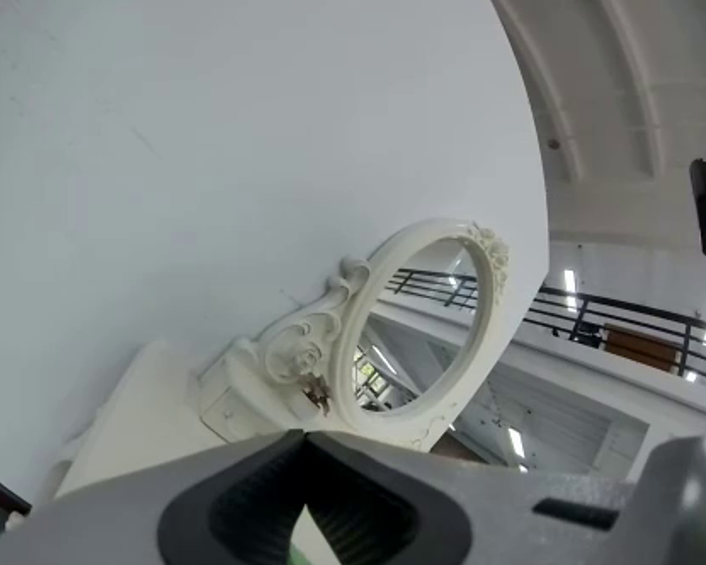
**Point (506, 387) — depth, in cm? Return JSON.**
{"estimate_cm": 378.2}

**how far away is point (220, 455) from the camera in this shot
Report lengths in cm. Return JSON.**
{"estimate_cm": 7.2}

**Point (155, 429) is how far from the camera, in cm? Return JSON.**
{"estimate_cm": 21.6}

